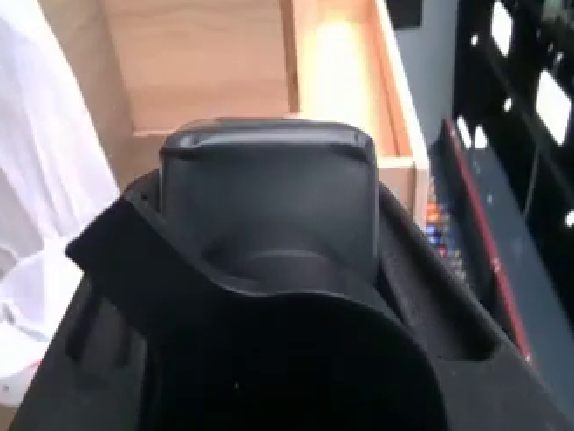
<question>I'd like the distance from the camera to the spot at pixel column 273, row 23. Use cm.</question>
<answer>The spot at pixel column 273, row 23 sits about 78 cm away.</answer>
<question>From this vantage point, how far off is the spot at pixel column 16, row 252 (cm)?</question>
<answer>I'd say 50 cm.</answer>
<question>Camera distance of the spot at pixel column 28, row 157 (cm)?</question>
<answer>The depth is 46 cm.</answer>
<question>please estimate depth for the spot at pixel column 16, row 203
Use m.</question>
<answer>Maybe 0.48 m.</answer>
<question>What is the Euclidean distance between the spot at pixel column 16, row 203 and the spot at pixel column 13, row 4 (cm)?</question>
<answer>The distance is about 18 cm.</answer>
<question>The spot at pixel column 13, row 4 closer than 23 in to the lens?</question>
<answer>yes</answer>
